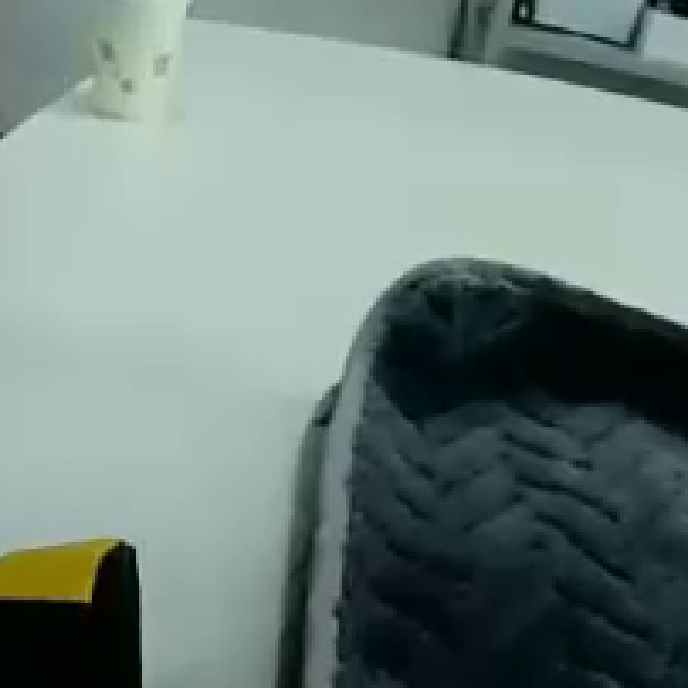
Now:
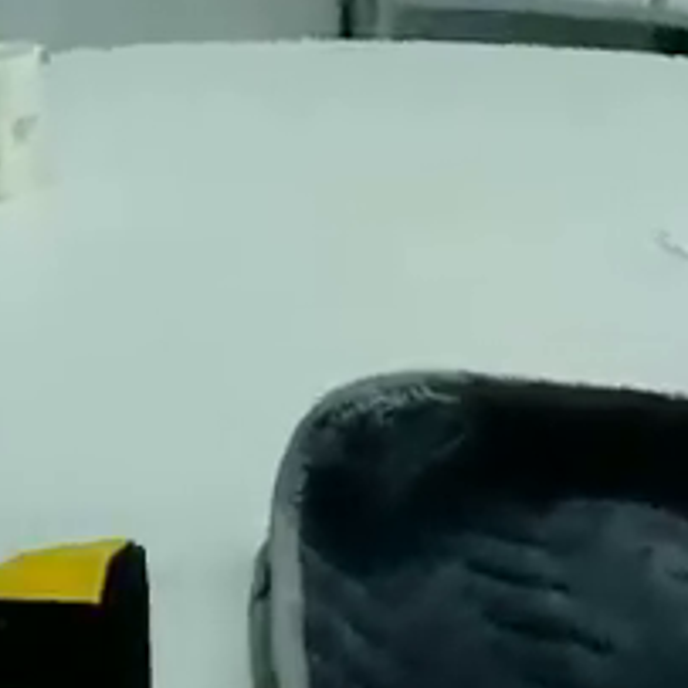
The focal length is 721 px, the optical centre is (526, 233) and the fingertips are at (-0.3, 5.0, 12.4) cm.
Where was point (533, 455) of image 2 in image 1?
[577, 355]
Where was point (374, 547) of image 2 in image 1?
[433, 392]
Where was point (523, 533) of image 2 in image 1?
[552, 419]
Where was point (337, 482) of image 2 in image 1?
[412, 338]
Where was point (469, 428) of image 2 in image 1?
[524, 316]
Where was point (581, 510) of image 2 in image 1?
[602, 411]
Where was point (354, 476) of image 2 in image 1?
[430, 331]
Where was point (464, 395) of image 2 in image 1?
[530, 290]
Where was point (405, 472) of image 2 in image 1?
[472, 337]
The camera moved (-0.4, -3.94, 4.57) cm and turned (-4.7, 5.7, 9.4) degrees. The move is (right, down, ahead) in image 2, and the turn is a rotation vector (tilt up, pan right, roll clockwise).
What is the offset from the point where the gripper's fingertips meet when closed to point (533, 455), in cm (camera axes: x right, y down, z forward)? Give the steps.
Same point in image 1: (577, 355)
Lens distortion: small
Without the rotation = (577, 355) rotated by (4.7, -5.7, -9.4) degrees = (519, 291)
Shift in y = 291 − 455 = -164 px
Pixels from centre = 291 − 233 = 58 px
Depth = (focal length × move down − pixels from centre × move ahead) ÷ shift = (721 × (-3.94) − 58 × 4.57) ÷ (-164) = (-2840.74 − 265.06) ÷ (-164) = -3105.8 ÷ (-164) = 18.9 cm
Right of the camera ≈ 0.2 cm
Down from the camera ≈ 6.0 cm
From the fingertips = (right, down, depth) − fingertips = (0.2, 6.0, 18.9) − (-0.3, 5.0, 12.4) = (0.5, 1.0, 6.5) cm
Between the fingers? no
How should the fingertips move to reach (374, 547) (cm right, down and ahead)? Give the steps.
Same point in image 1: (433, 392)
Lens distortion: too large to triangulate
Depth by eye ≈ 16.9 cm
Right of the camera ≈ -3.9 cm
Down from the camera ≈ 8.0 cm
From the fingertips = (right, down, depth) − fingertips = (-3.9, 8.0, 16.9) − (-0.3, 5.0, 12.4) = (-3.6, 3.0, 4.5) cm
Between the fingers? no
